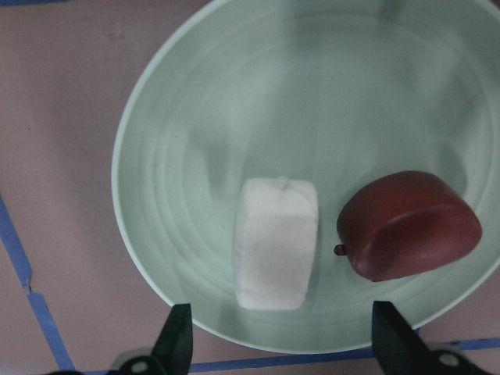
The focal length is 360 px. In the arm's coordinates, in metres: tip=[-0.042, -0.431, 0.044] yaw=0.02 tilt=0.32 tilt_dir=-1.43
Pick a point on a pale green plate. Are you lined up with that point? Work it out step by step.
Pale green plate: at (337, 95)
Going straight down, the gripper lands at: (278, 304)
Offset right in the image ≈ 0.031 m
Offset up in the image ≈ 0.087 m
Image right, in the arm's axes = (cos(yaw), sin(yaw)) = (cos(0.02), sin(0.02)) = (1.000, 0.020)
Image up, in the arm's axes = (-sin(yaw), cos(yaw)) = (-0.020, 1.000)
Move = offset right * image right + offset up * image up = 0.031 * (1.000, 0.020) + 0.087 * (-0.020, 1.000) = (0.029, 0.088) m
New position = tip + move = (-0.042, -0.431) + (0.029, 0.088) = (-0.013, -0.343) m
Distance to move = sqrt(0.029^2 + 0.088^2) = 0.093 m
Lined up (within 0.02 m)? 0.093 >= 0.02, so no
